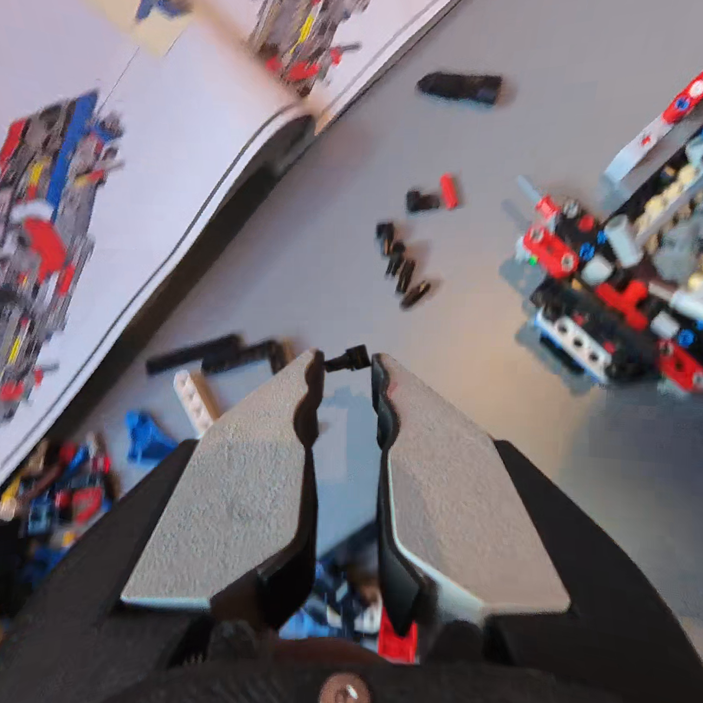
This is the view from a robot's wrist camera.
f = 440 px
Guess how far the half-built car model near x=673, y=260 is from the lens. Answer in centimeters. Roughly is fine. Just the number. 16
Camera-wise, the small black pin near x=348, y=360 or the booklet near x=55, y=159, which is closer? small black pin
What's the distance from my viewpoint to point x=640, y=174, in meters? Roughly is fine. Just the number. 0.20
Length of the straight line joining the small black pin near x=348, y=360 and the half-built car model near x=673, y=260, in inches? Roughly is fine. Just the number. 5
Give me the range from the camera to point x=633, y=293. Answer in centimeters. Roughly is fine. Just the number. 17
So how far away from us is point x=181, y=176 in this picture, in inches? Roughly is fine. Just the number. 8
